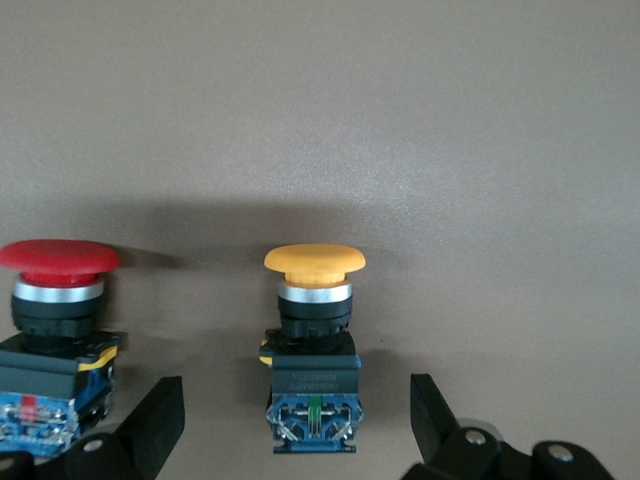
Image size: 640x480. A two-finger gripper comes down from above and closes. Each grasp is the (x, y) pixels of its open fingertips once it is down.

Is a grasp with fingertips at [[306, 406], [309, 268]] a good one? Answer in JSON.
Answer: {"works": false, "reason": "too_narrow"}

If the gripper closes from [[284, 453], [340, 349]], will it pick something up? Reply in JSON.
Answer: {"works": false, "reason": "finger_hits_object"}

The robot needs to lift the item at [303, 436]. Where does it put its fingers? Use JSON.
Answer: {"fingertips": [[236, 337], [377, 339]]}

